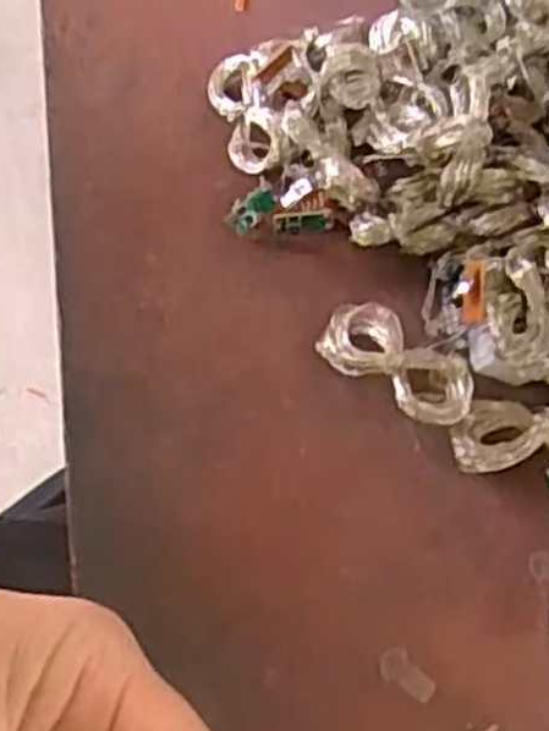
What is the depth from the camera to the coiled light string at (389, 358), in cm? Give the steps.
Edges: (328, 320), (471, 409)
Actual size across the view ≈ 5.9 cm
Apparent size = √((471 − 328)² + (409 − 320)²) = 168 px
Focal length ≈ 970 px
Depth = focal length × actual size / apparent size = 970 × 5.9 / 168 = 34.1 cm
